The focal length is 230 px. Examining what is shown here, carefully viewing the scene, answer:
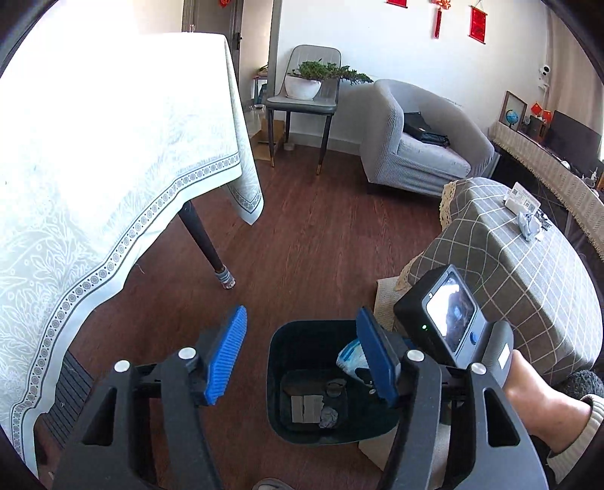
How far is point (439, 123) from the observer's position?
3.774ft

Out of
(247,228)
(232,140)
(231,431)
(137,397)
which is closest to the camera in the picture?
(137,397)

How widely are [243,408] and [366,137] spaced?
4.546 feet

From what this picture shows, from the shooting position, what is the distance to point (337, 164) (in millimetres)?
1512

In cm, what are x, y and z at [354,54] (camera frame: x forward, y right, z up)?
(112.9, 37.2, 134.0)

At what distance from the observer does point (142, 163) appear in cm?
23.0

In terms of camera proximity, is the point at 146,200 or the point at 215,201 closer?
the point at 146,200

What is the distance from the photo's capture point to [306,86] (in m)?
1.104

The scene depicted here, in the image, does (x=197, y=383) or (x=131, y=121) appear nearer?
(x=197, y=383)

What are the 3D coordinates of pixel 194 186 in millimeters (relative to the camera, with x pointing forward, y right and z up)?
(355, -180, 107)

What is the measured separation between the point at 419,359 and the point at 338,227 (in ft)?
3.221

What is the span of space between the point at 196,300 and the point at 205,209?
1.688 feet

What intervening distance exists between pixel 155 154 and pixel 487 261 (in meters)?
0.484

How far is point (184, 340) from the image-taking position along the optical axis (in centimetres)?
61.0

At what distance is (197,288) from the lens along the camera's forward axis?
2.465 feet

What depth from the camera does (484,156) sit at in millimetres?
894

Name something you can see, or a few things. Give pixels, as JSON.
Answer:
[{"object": "white carton", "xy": [523, 202]}, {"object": "checked tabletop", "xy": [510, 264]}]

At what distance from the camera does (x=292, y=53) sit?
46.25 inches
